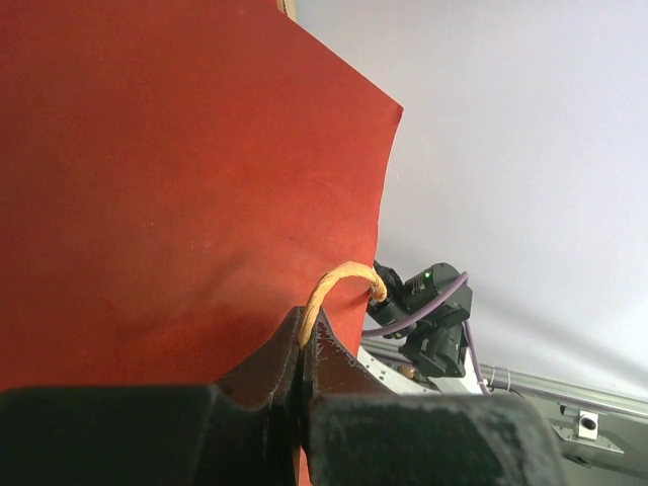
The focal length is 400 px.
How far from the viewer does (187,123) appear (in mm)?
146

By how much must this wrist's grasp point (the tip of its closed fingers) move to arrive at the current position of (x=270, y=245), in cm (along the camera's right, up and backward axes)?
(-1.5, 2.5, -0.7)

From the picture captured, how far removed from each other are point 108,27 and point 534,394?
99.9cm

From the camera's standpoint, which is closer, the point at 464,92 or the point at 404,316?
the point at 404,316

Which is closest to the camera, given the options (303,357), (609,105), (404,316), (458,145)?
(303,357)

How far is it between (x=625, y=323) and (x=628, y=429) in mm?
247

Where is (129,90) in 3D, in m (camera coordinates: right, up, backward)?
(-0.069, 0.054, -0.134)

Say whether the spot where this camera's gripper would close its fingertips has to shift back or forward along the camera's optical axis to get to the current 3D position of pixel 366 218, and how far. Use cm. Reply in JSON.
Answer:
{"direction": "forward", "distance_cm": 4.6}

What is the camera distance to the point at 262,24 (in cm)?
18.6

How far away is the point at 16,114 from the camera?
112 mm

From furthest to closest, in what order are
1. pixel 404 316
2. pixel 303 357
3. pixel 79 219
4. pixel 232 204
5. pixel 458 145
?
pixel 458 145 > pixel 404 316 > pixel 232 204 > pixel 79 219 > pixel 303 357

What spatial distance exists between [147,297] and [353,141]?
127 mm

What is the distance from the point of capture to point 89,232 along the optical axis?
117 millimetres

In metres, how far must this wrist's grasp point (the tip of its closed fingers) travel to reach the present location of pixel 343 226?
0.05

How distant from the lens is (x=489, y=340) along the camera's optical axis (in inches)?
35.28

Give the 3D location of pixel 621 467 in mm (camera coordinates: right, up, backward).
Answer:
(566, -428, -756)

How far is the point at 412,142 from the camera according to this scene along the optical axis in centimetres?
72.7

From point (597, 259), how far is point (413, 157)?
0.39m

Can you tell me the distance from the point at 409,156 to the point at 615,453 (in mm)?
725

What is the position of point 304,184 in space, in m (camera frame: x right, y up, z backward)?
(-0.011, 0.027, -0.175)

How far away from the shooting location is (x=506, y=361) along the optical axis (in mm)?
909

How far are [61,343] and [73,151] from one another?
2.24 inches

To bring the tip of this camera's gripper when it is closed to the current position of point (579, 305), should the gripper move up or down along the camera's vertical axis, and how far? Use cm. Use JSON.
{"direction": "down", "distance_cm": 9.1}

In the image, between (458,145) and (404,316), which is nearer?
(404,316)

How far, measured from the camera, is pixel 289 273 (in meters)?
0.16

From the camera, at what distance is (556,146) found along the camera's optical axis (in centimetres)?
64.4
